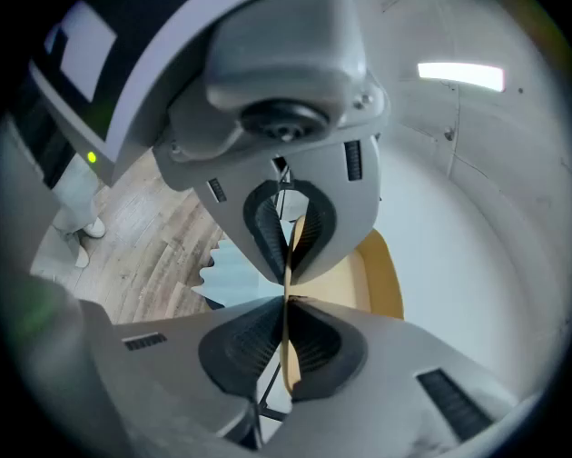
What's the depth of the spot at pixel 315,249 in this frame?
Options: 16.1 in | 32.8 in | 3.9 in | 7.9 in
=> 3.9 in
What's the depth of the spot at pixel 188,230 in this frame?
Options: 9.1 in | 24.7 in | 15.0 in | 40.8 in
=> 40.8 in
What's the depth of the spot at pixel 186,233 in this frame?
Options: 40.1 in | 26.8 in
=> 40.1 in
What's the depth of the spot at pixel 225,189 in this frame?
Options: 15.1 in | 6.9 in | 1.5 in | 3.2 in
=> 3.2 in
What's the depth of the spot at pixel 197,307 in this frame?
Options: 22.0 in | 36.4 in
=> 36.4 in
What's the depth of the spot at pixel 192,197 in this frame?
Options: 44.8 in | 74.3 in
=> 44.8 in
